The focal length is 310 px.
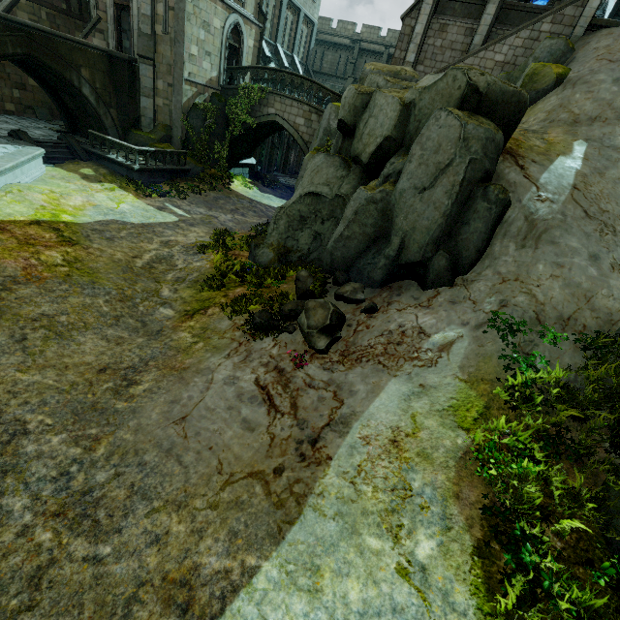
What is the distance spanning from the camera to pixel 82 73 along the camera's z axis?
16.4m

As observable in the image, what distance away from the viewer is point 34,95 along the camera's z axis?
21.0 meters

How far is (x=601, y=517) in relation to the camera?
425cm

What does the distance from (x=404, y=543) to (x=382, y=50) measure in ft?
145

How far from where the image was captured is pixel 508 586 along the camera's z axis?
3584mm

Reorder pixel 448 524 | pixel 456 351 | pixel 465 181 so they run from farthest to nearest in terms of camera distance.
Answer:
pixel 465 181
pixel 456 351
pixel 448 524

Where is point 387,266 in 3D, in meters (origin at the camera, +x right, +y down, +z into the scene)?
(1.97, -1.10, 7.91)

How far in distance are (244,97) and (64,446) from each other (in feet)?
74.5

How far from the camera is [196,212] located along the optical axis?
17.0m

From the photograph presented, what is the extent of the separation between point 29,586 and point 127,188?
57.2 ft

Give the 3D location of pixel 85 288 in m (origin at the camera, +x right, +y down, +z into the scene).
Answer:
(-6.40, -0.62, 8.84)

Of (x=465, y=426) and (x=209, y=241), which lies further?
(x=209, y=241)

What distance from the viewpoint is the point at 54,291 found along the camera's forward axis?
26.9 ft

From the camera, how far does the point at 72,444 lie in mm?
5297

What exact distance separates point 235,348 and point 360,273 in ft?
12.8

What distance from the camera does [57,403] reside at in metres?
5.73

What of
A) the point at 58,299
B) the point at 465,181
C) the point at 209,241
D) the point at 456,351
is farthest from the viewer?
the point at 209,241

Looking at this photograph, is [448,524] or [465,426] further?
[465,426]

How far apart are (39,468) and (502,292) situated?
29.8 ft

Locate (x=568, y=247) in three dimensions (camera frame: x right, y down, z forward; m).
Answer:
(5.85, -1.41, 7.02)

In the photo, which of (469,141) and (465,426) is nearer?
(465,426)

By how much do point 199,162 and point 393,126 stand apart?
56.4 feet

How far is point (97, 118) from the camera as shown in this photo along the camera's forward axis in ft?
58.6
